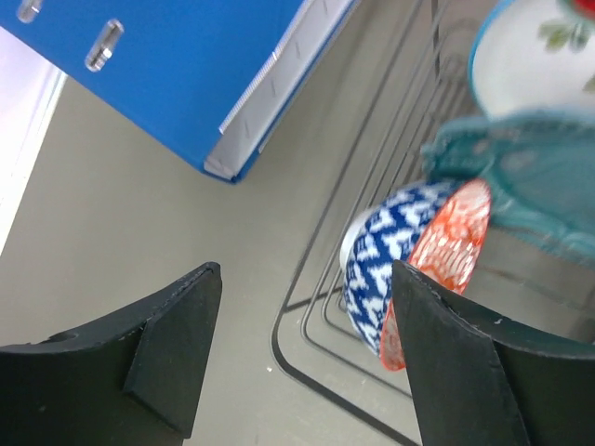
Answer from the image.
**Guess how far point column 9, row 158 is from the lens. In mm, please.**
443

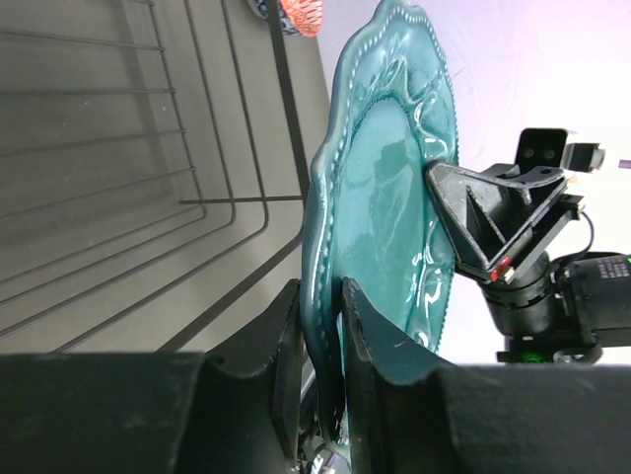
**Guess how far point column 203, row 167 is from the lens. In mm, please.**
352

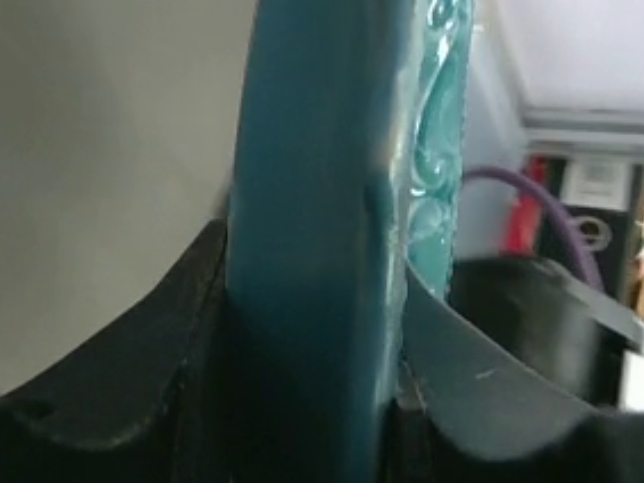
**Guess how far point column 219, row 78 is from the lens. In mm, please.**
362

